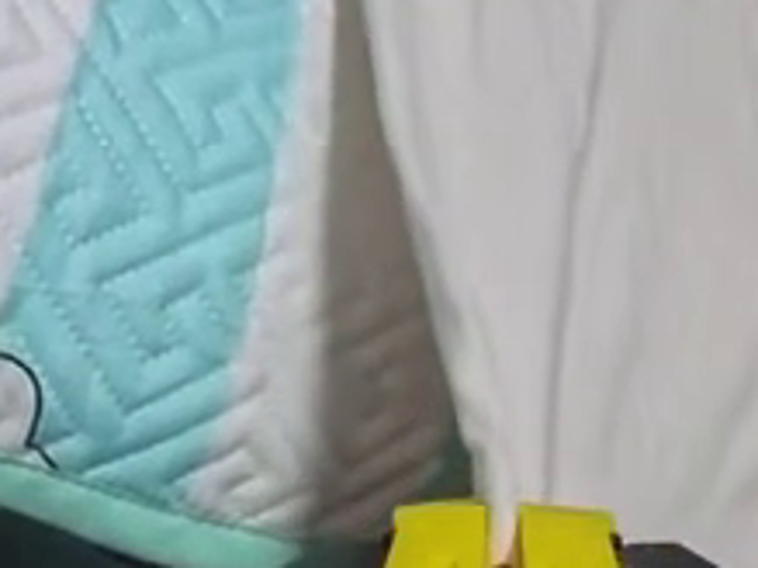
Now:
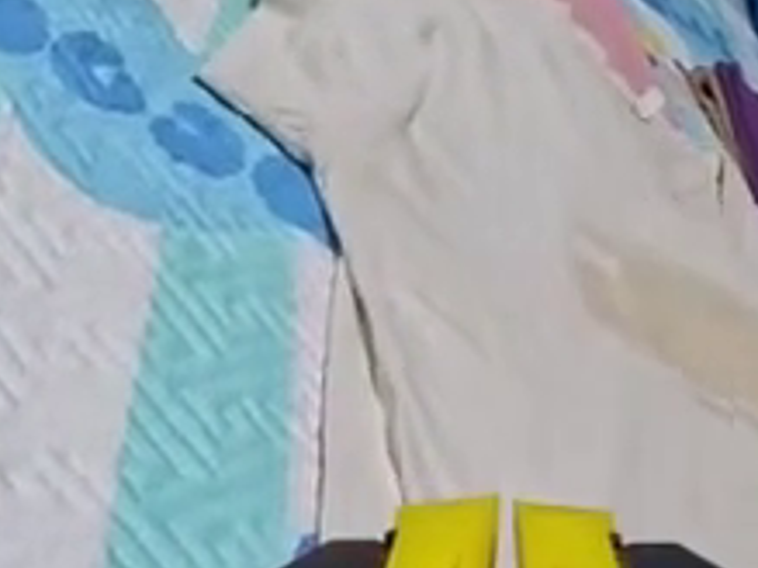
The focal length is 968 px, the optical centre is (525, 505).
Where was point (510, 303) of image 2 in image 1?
out of view
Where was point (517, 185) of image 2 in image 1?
out of view
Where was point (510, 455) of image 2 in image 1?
out of view
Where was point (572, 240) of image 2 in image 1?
out of view
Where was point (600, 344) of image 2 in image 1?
out of view
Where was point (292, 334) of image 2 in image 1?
out of view
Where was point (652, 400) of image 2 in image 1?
out of view
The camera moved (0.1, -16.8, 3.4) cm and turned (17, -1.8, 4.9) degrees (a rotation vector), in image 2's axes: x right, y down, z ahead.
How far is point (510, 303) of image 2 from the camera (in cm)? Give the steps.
In image 1: out of view, so can't triangulate
Depth by eye ≈ 66.3 cm
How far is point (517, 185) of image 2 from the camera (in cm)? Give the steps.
In image 1: out of view, so can't triangulate
Depth by eye ≈ 75.6 cm
